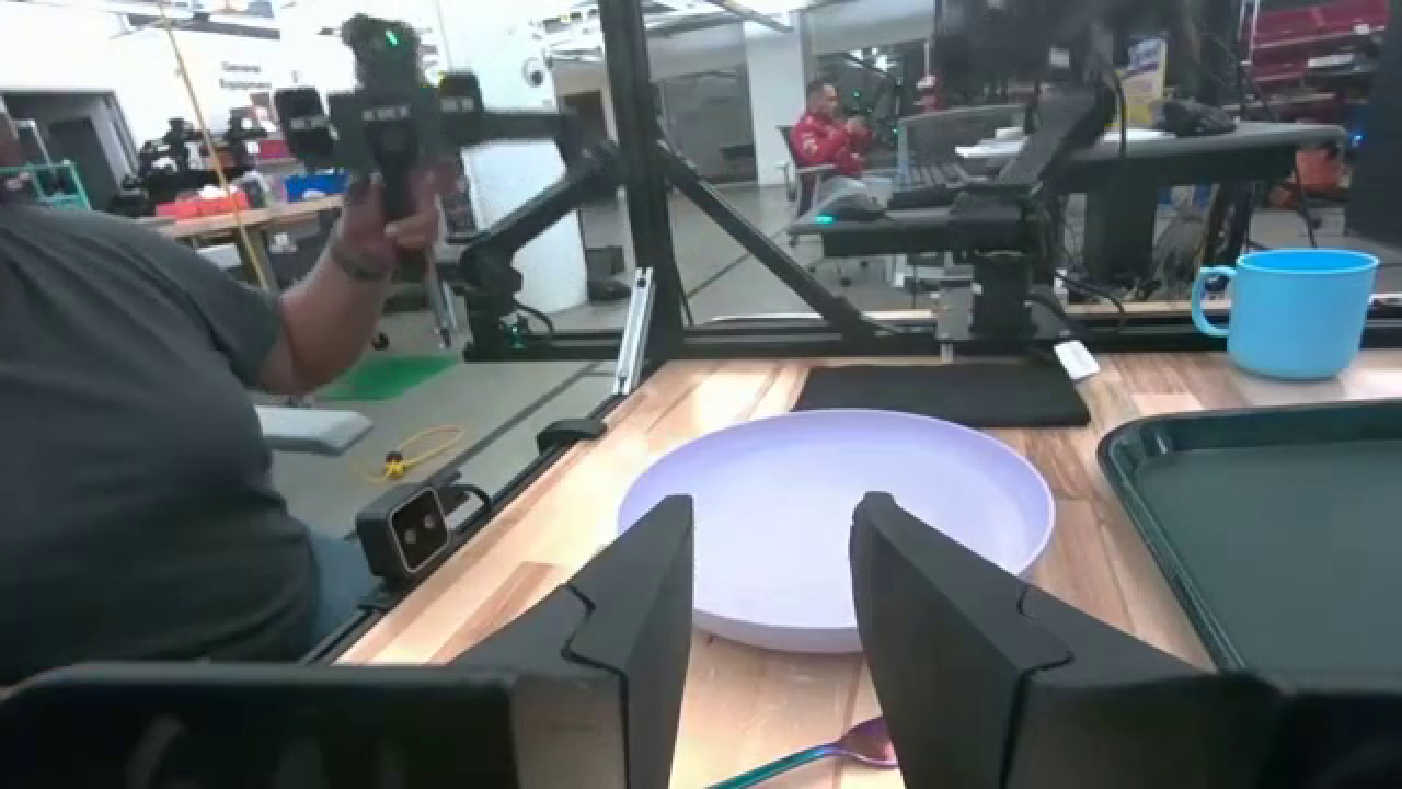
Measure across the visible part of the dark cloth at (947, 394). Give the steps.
Actual span ≈ 22.9 cm
Endpoints: (800, 394), (1078, 394)
Span in pixels = 1078 − 800 = 278 px
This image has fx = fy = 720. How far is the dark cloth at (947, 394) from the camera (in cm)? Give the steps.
Depth = focal length × actual span / span in pixels = 720 × 22.9 / 278 = 59.3 cm
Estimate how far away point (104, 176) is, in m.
3.509
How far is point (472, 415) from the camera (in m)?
2.831
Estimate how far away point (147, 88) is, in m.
3.593
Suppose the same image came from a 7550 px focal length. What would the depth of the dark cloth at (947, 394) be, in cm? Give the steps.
Depth = focal length × actual span / span in pixels = 7550 × 22.9 / 278 = 621.9 cm
